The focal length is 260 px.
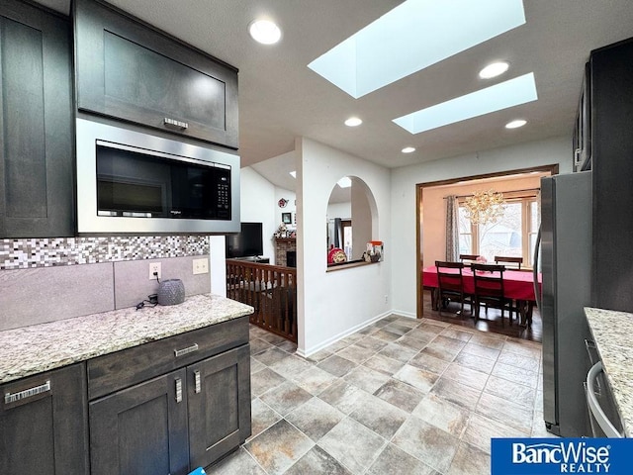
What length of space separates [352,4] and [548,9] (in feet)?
3.05

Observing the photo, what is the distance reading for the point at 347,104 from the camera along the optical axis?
214 cm

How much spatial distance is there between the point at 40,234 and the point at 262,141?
223cm

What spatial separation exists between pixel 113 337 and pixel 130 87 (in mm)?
1166

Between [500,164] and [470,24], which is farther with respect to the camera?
[500,164]

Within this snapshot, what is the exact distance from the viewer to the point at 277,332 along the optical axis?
3590 mm

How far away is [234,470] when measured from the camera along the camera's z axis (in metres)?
1.51

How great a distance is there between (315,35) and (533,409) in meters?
2.97

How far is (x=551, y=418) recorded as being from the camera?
5.86 feet

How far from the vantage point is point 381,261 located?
412 cm

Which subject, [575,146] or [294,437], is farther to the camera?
[575,146]

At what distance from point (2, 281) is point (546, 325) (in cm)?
313

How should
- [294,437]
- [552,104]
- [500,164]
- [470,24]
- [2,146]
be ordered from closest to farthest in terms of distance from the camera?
[2,146]
[470,24]
[294,437]
[552,104]
[500,164]

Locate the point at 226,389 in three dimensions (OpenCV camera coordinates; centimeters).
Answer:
(-52, 87, 151)

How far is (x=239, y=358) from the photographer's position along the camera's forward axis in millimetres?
1557

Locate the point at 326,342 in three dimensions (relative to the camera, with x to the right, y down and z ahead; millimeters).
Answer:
(125, 1265, 3174)

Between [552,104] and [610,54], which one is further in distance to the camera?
[552,104]

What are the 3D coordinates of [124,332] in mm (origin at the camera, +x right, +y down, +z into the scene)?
(-896, 440, 1231)

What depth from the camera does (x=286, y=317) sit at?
11.2 feet

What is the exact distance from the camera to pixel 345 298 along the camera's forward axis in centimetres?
346

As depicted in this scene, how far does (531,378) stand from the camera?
243 centimetres

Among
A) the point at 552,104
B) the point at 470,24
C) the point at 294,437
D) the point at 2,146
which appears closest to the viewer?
the point at 2,146

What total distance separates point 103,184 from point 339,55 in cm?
168
